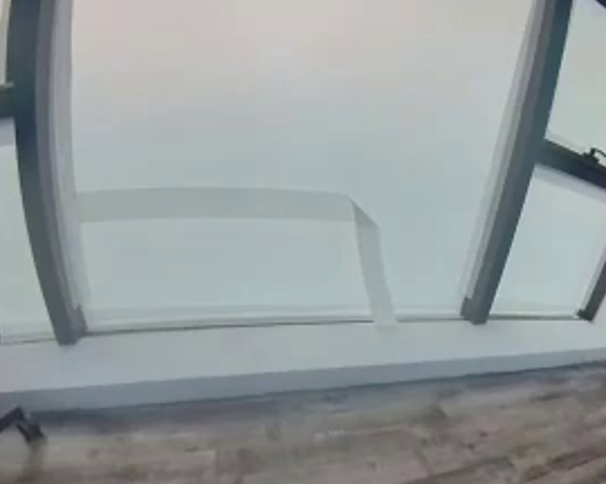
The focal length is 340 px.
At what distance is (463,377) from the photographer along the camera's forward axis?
1.131 meters

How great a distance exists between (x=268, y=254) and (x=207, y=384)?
1.715 feet

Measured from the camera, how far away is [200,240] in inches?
49.04

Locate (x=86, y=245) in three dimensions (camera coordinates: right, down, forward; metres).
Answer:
(-0.767, -0.027, 1.179)

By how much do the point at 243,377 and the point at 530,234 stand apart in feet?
4.697

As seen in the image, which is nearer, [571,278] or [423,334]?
[423,334]

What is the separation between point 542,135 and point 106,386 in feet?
5.996

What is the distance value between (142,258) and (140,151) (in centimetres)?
36.5

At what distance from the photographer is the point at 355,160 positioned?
1257 millimetres

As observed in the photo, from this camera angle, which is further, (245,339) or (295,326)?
(295,326)

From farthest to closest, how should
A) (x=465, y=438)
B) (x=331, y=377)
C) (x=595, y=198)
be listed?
(x=595, y=198), (x=331, y=377), (x=465, y=438)

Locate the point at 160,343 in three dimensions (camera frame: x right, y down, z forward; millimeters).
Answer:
(-514, 333, 1151)

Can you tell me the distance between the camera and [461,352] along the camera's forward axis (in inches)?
45.79

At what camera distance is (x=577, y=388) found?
106.5 cm

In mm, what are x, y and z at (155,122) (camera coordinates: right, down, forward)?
(-471, -400, 1129)

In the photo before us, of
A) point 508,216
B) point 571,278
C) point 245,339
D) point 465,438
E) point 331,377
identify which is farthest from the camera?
point 571,278

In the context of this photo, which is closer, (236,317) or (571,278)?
(236,317)

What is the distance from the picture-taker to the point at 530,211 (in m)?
1.401

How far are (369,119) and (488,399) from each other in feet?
3.610

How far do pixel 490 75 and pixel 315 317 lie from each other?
1196 mm

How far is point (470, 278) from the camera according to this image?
145.6 centimetres

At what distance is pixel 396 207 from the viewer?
1.325 metres

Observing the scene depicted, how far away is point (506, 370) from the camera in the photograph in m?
1.180
